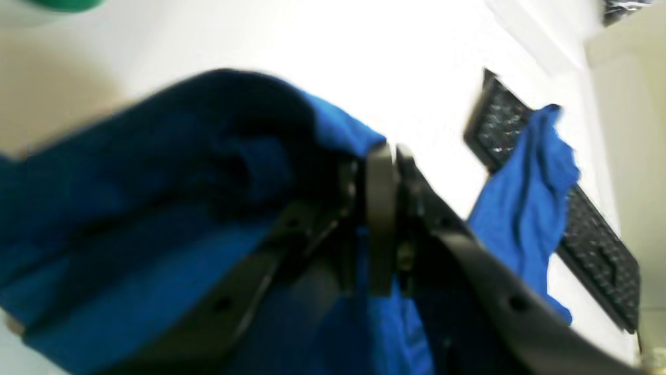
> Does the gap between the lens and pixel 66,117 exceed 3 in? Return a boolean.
true
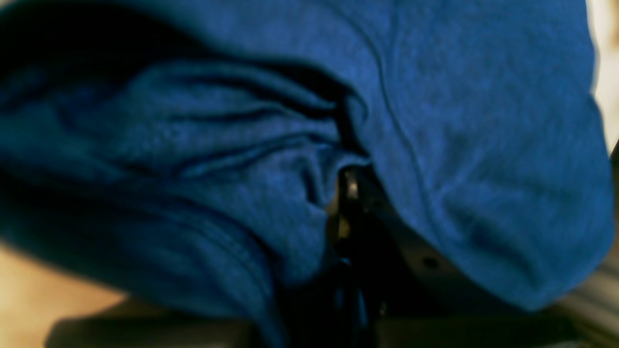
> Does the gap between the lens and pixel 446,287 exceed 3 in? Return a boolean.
false
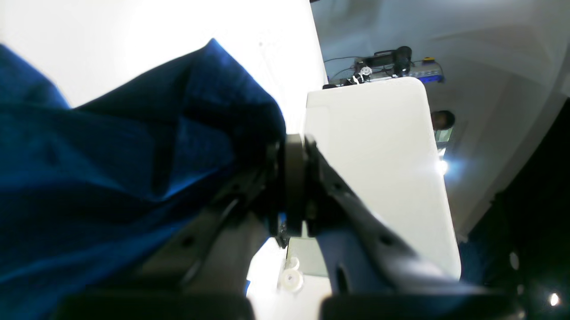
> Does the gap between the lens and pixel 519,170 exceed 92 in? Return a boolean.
true
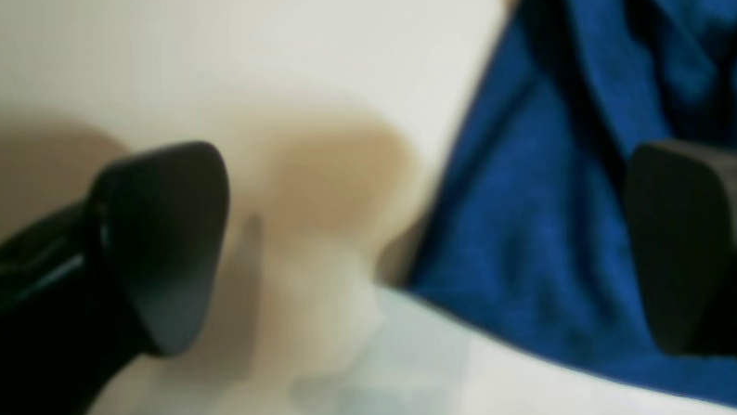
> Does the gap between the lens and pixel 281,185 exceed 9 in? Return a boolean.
false
